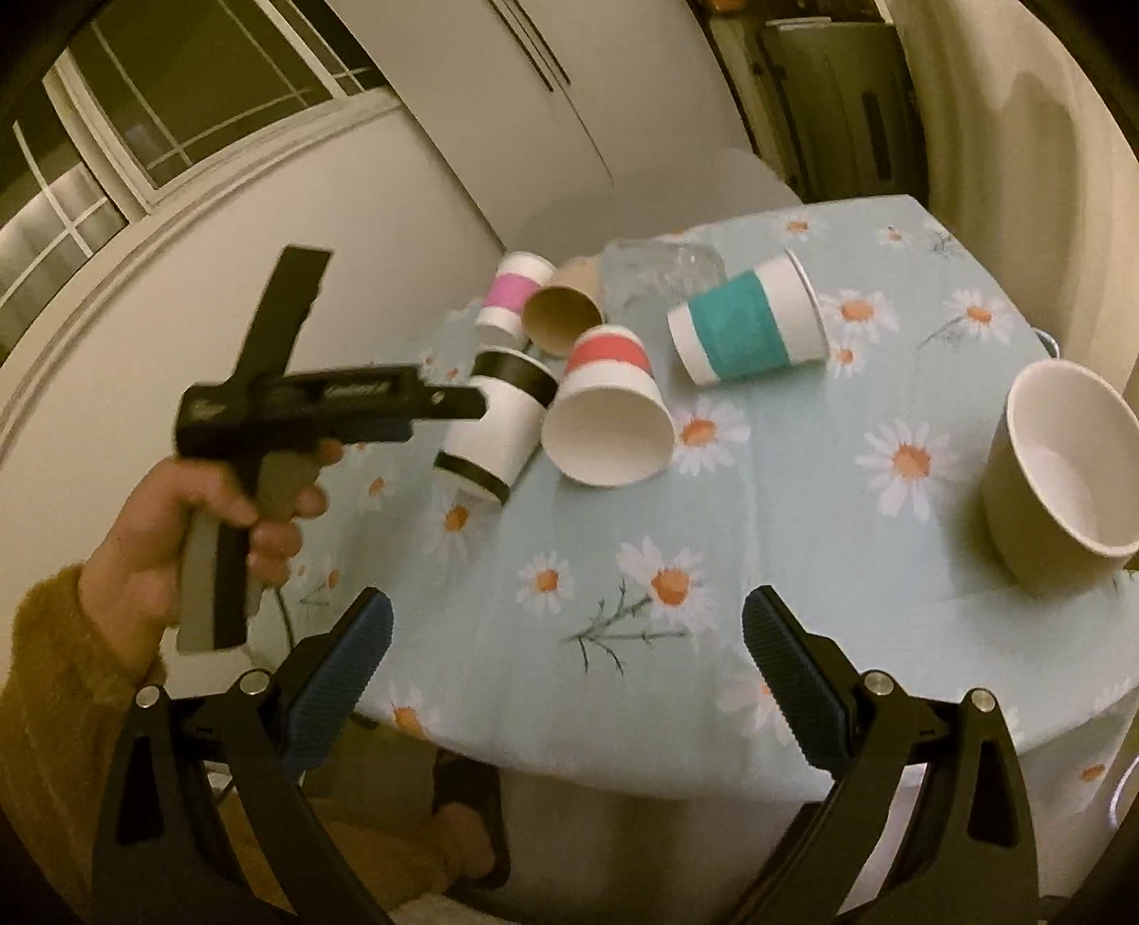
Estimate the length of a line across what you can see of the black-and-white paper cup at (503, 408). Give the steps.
Physical span: about 10.0 cm
Opposite edges: (470, 493), (525, 355)
Apparent span = sqrt((525 - 470)^2 + (493 - 355)^2) = 149 px
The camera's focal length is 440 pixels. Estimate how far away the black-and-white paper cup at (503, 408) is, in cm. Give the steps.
Distance from the camera = focal length * physical span / apparent span = 440 * 10.0 / 149 = 29.5 cm
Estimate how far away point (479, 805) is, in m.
0.511
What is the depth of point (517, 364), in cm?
28.8
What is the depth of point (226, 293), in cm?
64.5
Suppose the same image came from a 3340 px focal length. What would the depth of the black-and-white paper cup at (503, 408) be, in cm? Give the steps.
Distance from the camera = focal length * physical span / apparent span = 3340 * 10.0 / 149 = 224.2 cm
